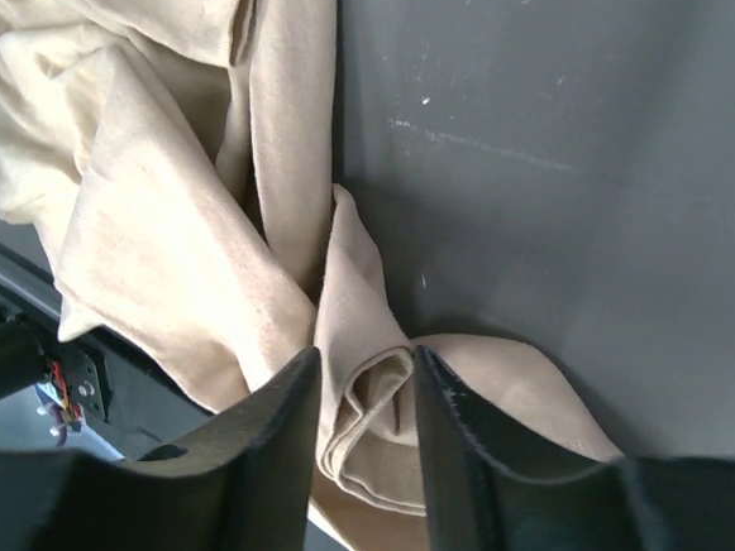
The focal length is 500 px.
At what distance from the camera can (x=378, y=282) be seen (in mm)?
200

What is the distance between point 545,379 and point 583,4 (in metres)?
0.126

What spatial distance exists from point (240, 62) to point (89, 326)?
271 millimetres

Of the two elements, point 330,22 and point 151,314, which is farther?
point 151,314

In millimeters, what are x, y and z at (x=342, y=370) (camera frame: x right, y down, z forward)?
(-8, 29, 150)

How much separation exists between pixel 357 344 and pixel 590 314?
0.086 m

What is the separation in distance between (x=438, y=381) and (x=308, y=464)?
35 millimetres

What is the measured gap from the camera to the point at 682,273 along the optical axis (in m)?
0.152

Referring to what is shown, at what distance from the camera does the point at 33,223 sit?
0.394 meters

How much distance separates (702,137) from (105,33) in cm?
26.5

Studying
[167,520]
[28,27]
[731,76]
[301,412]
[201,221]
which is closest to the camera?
[167,520]

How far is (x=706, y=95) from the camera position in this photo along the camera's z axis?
0.135 m

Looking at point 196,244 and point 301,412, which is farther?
point 196,244

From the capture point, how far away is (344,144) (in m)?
0.209

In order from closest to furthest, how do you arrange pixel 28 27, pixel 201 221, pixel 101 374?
1. pixel 201 221
2. pixel 28 27
3. pixel 101 374

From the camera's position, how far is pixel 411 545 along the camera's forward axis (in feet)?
0.629

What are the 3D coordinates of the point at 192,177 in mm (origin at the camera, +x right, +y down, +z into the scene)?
(-64, -36, 183)

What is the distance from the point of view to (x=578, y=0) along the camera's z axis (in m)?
0.145

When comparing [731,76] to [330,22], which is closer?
[731,76]

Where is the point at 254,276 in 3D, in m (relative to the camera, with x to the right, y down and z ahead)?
(-0.039, 0.000, 0.174)

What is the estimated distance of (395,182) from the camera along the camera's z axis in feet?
0.660

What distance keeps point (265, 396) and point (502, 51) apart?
132mm

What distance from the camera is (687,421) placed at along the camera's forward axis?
166 millimetres
